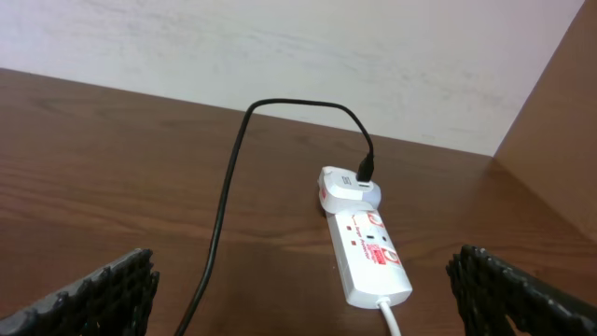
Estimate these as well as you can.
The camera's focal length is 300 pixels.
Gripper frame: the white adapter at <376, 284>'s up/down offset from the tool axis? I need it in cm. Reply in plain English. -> Roughly 14.3 centimeters down.
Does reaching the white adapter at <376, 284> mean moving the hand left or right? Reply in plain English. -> Right, I think.
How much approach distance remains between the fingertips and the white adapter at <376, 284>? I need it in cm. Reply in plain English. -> About 13.7 centimeters along the axis.
